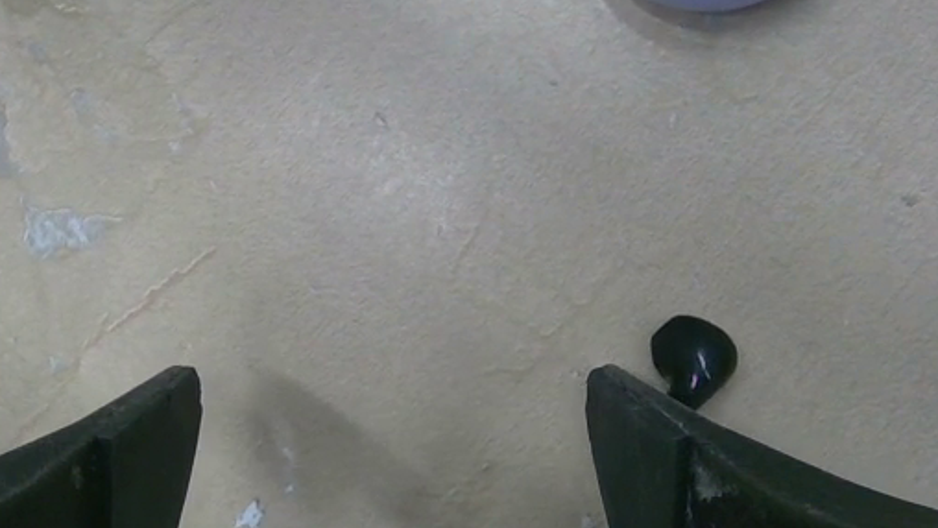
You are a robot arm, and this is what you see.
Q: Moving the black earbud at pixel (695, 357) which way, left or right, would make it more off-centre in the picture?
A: Right
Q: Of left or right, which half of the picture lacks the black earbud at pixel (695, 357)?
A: Left
